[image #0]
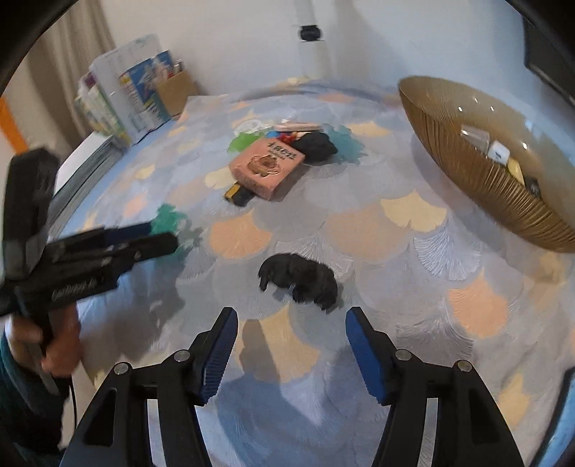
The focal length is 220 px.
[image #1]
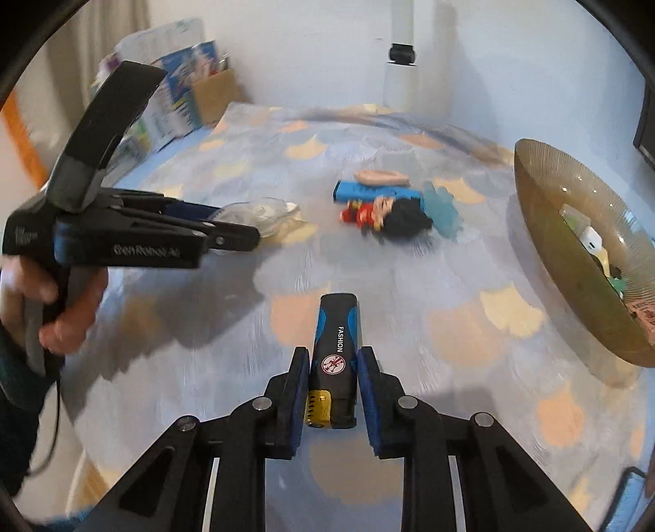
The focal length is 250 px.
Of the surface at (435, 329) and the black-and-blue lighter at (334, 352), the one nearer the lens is the black-and-blue lighter at (334, 352).
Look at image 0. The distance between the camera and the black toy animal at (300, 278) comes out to 122 mm.
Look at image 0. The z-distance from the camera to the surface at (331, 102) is 263 mm.
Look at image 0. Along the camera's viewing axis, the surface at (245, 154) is 186 mm out.
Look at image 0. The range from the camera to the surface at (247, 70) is 376 mm.
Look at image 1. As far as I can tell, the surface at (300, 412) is 83 mm from the camera.
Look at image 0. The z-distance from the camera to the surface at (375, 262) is 139 mm.
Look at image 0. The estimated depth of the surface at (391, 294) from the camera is 125 mm.
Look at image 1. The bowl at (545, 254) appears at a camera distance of 131 mm.
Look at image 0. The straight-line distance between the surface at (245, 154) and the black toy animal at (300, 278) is 132 mm.
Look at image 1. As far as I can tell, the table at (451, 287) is 165 mm from the camera.
